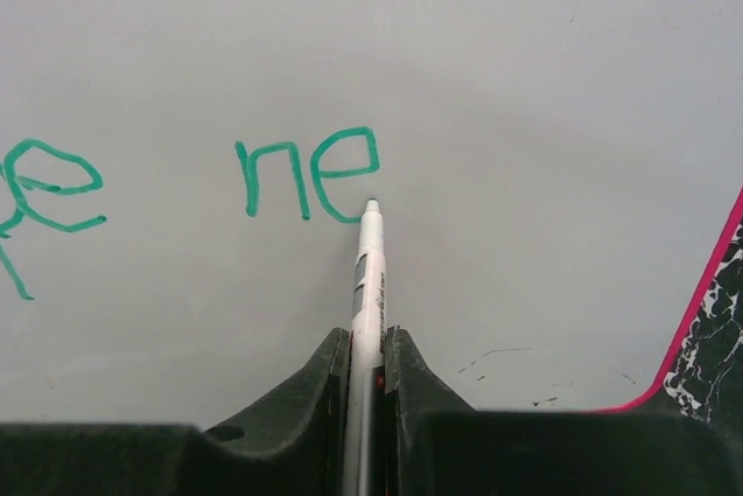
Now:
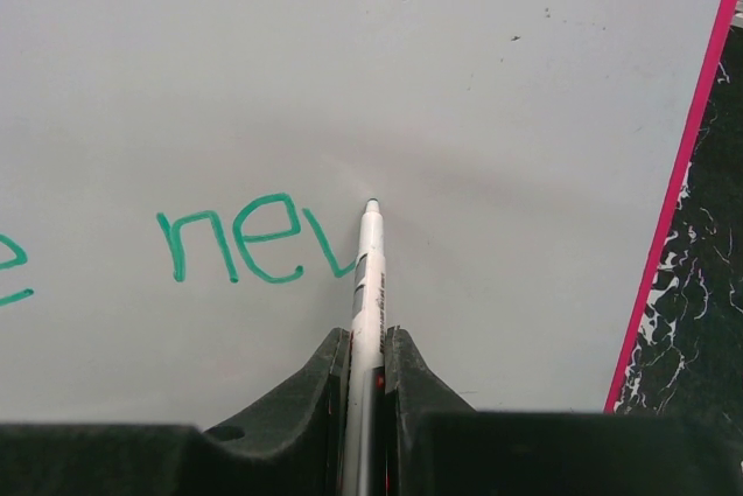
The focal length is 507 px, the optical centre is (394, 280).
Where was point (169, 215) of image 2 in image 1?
[248, 144]
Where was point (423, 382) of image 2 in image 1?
on the gripper
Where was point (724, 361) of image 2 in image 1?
out of view
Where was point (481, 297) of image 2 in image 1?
[554, 251]
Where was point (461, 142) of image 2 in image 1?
[557, 80]
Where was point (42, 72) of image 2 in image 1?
out of view
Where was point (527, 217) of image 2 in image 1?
[615, 167]
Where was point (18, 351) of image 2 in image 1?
[87, 280]
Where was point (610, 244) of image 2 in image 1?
[696, 202]
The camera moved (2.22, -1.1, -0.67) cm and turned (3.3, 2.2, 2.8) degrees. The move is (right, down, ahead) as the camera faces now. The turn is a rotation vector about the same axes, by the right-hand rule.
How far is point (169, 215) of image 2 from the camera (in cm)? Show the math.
Match in image 1: (248, 144)
Lens distortion: small
Corrected for the turn = (248, 144) rotated by (-3.3, -2.2, -2.8) degrees = (223, 181)
Shift in x = 223 - 169 = 54 px
Pixels from centre = 223 - 394 = -171 px
Depth = (focal length × move right - pixels from centre × move ahead) / shift = (507 × 2.22 - (-171) × (-0.67)) / 54 = (1125.54 - 114.57) / 54 = 1010.97 / 54 = 18.7 cm
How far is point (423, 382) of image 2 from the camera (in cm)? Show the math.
Match in image 1: it moves with the camera, so can't triangulate
Depth by eye ≈ 10.1 cm
